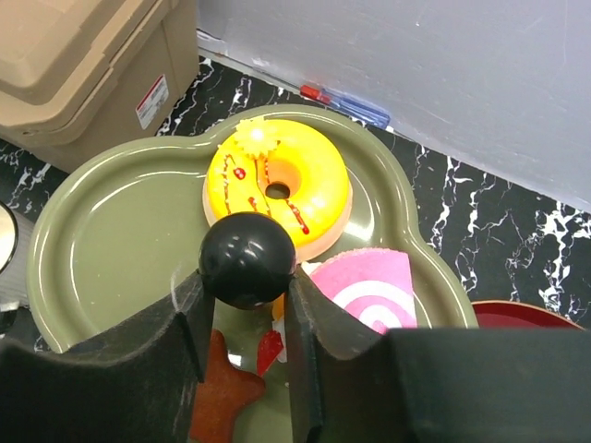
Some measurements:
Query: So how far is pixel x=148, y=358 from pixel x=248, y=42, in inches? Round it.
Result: 20 inches
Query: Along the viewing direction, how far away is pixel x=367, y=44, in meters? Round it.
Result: 0.44 meters
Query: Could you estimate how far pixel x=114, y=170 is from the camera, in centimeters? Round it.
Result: 19 centimeters
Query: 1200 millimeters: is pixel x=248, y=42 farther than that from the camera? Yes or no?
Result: no
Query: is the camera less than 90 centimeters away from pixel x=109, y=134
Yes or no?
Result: yes
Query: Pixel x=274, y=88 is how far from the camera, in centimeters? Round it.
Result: 51 centimeters
